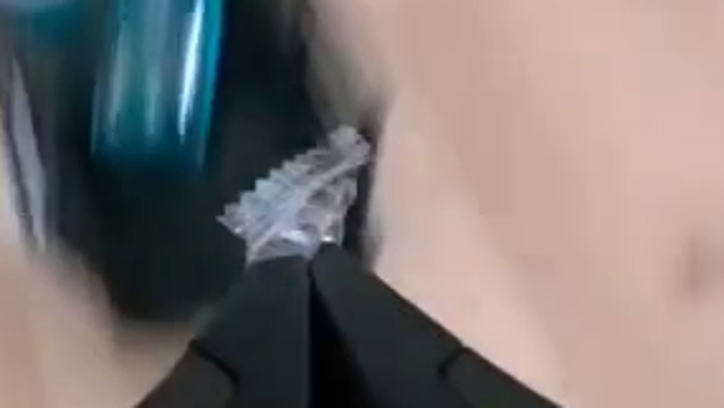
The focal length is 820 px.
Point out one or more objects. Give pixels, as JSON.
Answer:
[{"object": "small crinkled clear scrap", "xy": [297, 191]}]

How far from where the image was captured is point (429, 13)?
290 millimetres

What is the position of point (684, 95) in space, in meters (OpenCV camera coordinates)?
(0.102, -0.036, 0.281)

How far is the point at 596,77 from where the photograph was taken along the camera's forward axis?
0.282 meters

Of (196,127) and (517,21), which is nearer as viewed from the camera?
(196,127)

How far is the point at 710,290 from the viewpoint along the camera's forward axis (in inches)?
10.17

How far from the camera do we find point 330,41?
285 millimetres

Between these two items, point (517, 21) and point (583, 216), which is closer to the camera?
point (583, 216)

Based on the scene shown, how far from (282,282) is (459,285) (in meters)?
0.169

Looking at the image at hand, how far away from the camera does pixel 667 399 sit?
246 mm

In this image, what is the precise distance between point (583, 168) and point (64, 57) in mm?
173

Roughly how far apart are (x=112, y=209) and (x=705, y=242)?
0.179m

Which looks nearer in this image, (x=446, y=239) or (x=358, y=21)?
(x=446, y=239)

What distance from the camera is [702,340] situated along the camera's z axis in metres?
0.253

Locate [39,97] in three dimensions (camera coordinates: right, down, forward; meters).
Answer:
(-0.109, -0.036, 0.262)

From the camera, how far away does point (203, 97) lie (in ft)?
0.830

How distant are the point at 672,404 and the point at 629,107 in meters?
0.092

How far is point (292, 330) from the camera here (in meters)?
0.079
